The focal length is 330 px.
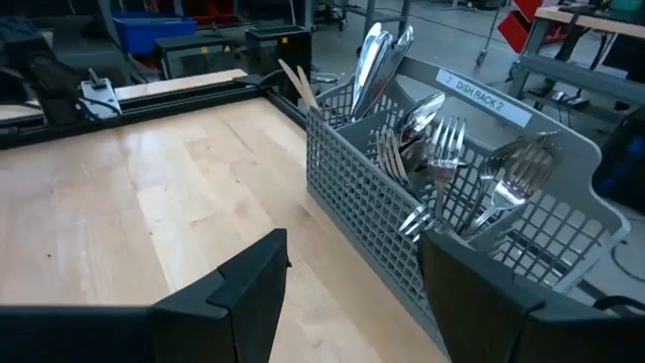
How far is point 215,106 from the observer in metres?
0.680

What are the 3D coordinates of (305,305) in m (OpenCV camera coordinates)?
(-0.019, 0.125, 0.334)

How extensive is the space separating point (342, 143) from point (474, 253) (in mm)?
272

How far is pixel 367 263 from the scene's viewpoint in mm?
380

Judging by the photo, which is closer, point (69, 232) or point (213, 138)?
point (69, 232)

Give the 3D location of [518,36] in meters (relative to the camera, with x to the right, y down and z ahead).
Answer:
(2.040, -1.532, 3.378)

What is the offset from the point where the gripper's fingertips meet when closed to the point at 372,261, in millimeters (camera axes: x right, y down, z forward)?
(44, 71, 260)

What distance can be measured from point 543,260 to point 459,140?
0.130m

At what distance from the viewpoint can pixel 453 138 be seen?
0.311 metres

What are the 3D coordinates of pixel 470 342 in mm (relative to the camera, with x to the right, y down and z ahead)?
(34, 37, 75)

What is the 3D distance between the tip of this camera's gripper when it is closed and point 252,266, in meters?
0.045

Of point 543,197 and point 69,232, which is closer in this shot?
point 543,197

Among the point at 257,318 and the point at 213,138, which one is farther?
the point at 213,138

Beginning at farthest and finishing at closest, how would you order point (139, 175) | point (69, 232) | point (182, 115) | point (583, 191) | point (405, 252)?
1. point (182, 115)
2. point (139, 175)
3. point (69, 232)
4. point (405, 252)
5. point (583, 191)

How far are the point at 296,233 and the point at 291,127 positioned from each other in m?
0.275

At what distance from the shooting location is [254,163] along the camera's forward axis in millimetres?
525

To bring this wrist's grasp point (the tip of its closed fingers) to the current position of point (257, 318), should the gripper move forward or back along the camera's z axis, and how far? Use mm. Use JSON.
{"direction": "back", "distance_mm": 38}

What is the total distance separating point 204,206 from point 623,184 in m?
2.340

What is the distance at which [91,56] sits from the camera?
2.209m

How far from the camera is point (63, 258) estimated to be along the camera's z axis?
35.9 cm

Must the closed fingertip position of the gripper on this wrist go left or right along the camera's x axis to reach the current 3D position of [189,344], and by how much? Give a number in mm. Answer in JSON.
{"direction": "left", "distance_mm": 28}

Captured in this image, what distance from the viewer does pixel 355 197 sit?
36.1 centimetres

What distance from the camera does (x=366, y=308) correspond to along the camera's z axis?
335mm

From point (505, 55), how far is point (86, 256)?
4.656 metres

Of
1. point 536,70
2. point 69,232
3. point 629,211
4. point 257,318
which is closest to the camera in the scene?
point 257,318

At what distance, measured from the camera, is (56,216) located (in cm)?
40.9

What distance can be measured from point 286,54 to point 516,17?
2.545m
